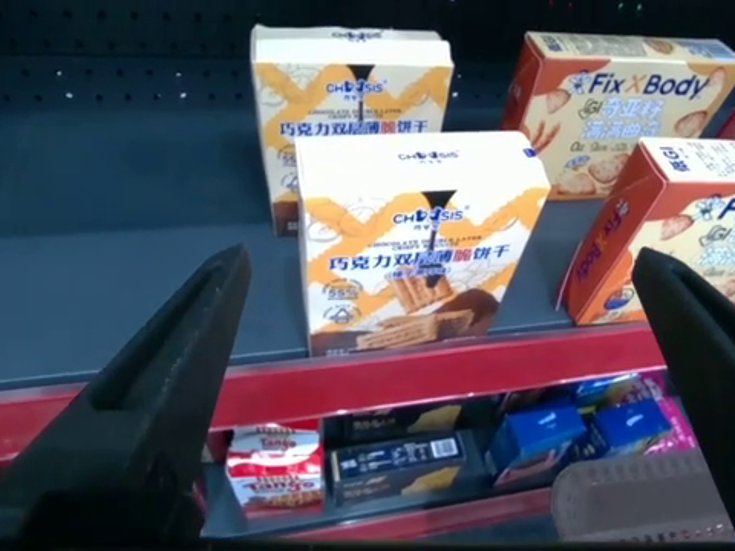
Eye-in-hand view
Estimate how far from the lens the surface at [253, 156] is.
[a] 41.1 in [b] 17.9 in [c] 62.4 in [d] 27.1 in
b
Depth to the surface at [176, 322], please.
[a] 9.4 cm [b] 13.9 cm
a
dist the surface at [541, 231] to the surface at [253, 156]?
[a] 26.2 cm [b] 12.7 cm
a
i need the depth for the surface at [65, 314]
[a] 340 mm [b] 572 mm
a
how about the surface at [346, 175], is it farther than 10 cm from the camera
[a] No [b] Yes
b
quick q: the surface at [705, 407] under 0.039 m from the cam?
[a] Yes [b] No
b
